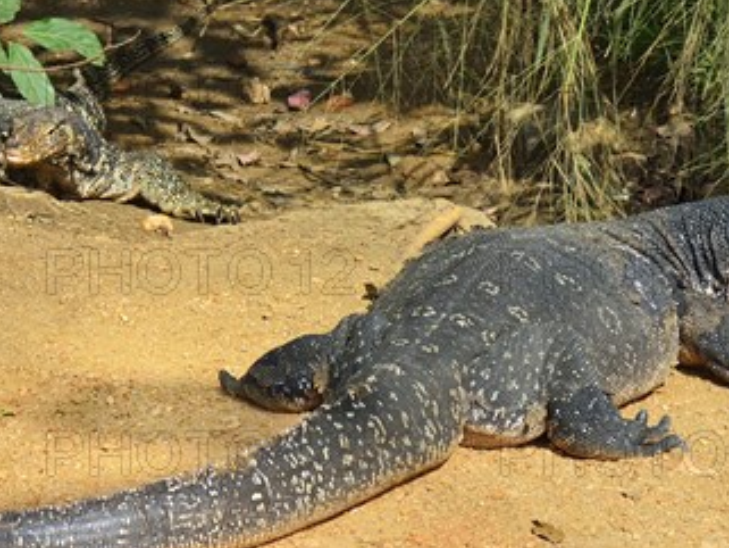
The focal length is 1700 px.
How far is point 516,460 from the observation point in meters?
6.07

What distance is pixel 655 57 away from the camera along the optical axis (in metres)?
8.97

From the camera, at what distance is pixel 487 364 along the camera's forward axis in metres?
6.05

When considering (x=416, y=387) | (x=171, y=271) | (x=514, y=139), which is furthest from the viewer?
(x=514, y=139)

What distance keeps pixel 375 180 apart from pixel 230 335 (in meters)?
3.02

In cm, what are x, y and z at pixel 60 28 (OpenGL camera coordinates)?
(-133, 107, -740)

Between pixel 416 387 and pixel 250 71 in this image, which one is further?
pixel 250 71

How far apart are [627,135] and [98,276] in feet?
10.9

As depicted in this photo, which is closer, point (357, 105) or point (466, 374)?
point (466, 374)

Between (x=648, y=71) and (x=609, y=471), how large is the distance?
362 centimetres

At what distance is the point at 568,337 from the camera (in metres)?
6.39

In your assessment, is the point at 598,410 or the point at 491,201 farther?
the point at 491,201

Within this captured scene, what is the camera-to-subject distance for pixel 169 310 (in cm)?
666

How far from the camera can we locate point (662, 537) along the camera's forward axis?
18.6 ft

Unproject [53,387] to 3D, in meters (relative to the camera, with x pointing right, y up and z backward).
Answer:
(-1.08, -0.40, -5.90)

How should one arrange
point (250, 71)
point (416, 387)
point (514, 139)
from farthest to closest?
point (250, 71) > point (514, 139) > point (416, 387)

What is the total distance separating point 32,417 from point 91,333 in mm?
741

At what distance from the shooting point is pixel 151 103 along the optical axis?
10.8 m

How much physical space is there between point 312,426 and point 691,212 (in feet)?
8.78

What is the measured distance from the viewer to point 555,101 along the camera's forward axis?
8.82m

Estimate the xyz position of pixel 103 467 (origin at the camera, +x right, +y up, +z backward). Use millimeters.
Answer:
(-830, -614, -5388)

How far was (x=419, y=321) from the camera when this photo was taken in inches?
240

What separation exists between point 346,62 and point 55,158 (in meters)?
2.10
